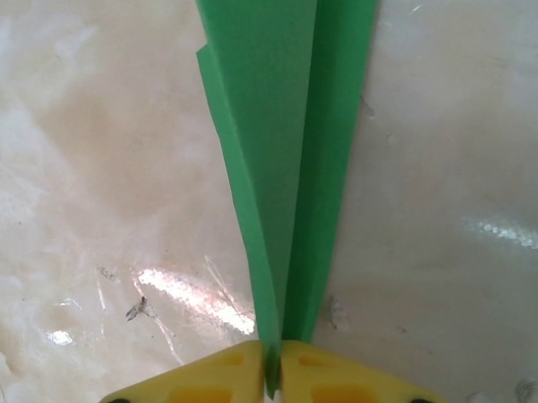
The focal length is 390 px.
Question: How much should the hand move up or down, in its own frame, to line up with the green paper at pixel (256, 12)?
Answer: Up by 7.5 cm

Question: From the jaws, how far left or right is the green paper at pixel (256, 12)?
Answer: Left by 0.4 cm

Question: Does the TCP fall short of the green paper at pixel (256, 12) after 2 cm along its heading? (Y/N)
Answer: Y

